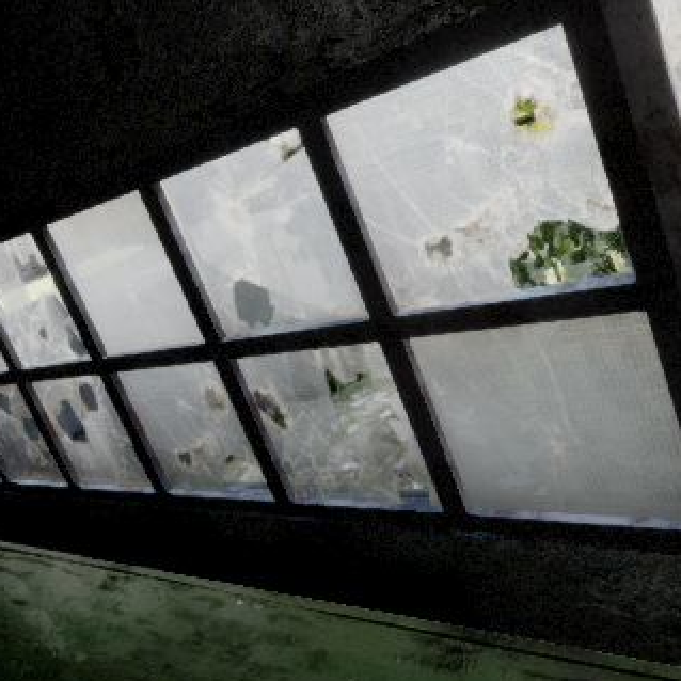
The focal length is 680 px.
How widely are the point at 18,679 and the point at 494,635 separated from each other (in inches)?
92.1

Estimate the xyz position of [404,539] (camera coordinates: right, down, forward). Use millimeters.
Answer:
(364, 1127, 4146)

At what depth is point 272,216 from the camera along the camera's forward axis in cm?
1464

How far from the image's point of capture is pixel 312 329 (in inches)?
150

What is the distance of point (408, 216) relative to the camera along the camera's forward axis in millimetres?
18281

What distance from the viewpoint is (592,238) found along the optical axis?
16.5 m

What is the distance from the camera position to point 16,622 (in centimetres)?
396

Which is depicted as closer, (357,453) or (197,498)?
(197,498)

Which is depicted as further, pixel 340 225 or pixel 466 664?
pixel 340 225

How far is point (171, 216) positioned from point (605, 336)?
9.13 meters

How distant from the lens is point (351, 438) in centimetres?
944

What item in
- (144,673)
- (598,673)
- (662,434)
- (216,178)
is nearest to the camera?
(598,673)

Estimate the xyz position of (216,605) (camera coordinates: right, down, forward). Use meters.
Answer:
(-0.60, 1.24, 3.43)

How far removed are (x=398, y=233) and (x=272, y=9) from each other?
1372cm

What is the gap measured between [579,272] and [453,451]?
12.2 meters

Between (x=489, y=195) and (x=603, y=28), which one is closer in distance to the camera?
(x=603, y=28)

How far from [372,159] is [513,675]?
13.9 m

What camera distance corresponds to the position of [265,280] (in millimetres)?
13713

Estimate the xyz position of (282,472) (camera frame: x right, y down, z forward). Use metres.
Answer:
(-0.39, 0.84, 4.62)

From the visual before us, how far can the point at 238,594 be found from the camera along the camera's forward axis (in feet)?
11.3

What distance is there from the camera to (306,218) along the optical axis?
14.9 metres

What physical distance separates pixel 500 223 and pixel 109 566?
18601mm

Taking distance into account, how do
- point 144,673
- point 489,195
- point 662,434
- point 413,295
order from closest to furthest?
point 144,673
point 662,434
point 413,295
point 489,195
